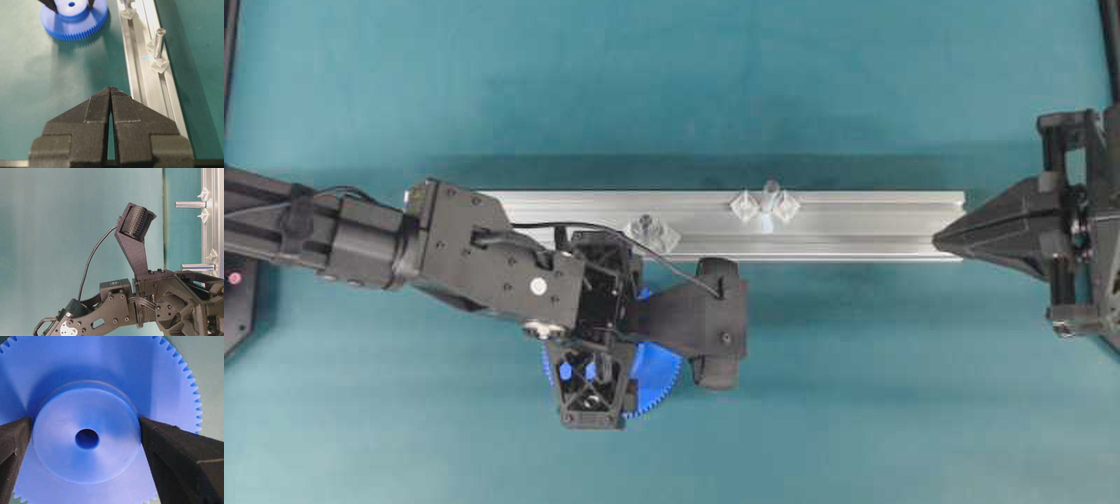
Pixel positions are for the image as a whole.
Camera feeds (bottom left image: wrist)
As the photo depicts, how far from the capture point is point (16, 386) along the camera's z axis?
0.16 m

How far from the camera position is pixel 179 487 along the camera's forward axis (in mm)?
132

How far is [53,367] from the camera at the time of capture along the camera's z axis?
157mm

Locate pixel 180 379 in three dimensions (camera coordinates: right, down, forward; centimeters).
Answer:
(3.5, -2.1, 16.4)

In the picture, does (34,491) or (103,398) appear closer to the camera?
(103,398)

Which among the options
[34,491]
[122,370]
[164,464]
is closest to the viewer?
[164,464]

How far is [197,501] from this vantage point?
95mm

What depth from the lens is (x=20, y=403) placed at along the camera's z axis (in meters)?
0.16

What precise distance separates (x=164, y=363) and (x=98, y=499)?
90 mm

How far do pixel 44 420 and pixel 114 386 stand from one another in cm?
3.9

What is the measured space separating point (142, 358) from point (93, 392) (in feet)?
0.10

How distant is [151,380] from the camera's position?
0.16 m

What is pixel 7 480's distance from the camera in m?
0.13

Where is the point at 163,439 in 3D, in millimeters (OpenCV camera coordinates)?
(20, 7, 123)

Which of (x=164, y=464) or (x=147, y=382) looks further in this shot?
(x=147, y=382)

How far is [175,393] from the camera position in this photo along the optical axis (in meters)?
0.17

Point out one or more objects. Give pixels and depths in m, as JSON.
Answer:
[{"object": "large gear", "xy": [90, 378], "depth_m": 0.160}]

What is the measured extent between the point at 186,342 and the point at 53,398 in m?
0.07
